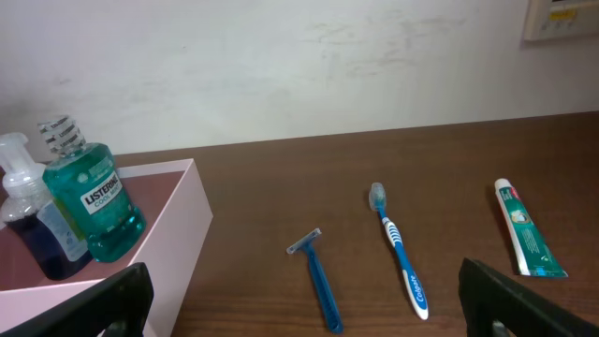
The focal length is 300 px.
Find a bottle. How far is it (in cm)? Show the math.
Position in the image: (81, 181)
Endpoints: (49, 122), (129, 248)
Size in pixels = √((129 − 49)² + (248 − 122)²) = 149 px
Actual size ≈ 17.2 cm
Depth = focal length × actual size / size in pixels = 300 × 17.2 / 149 = 34.6 cm
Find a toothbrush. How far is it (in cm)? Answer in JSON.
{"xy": [377, 197], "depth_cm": 38.5}
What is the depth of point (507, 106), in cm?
57.6
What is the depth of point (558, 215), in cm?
34.1
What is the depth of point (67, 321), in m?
0.07
